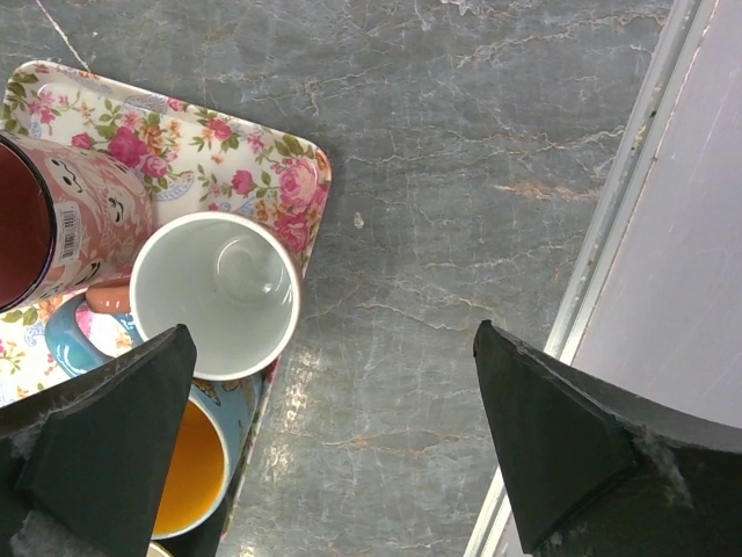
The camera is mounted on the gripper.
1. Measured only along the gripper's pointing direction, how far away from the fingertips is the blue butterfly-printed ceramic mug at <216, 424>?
1.5 cm forward.
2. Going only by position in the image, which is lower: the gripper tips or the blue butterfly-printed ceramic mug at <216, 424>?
The blue butterfly-printed ceramic mug at <216, 424>.
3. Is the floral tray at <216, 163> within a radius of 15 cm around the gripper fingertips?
no
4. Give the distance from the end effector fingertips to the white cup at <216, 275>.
Roughly 19.2 cm.
